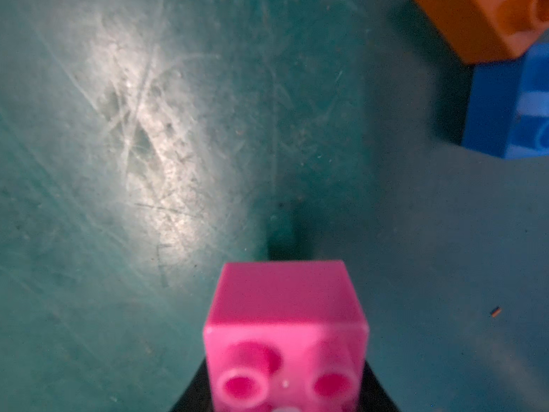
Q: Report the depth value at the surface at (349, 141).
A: About 8.3 cm from the camera.
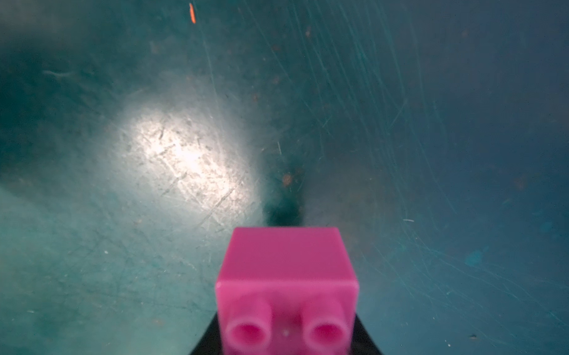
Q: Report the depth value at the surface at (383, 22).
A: About 9.0 cm from the camera.
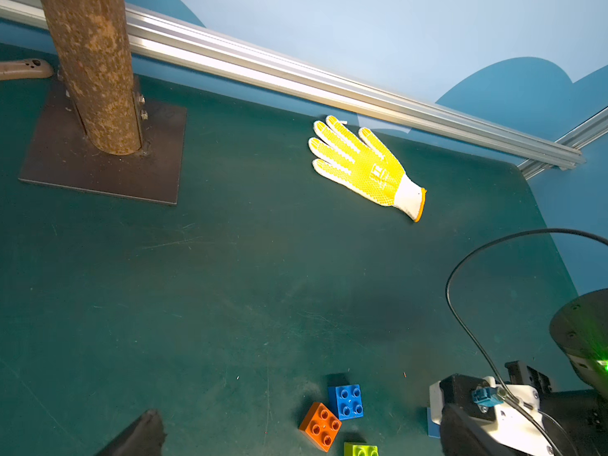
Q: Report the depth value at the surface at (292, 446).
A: About 27.0 cm from the camera.
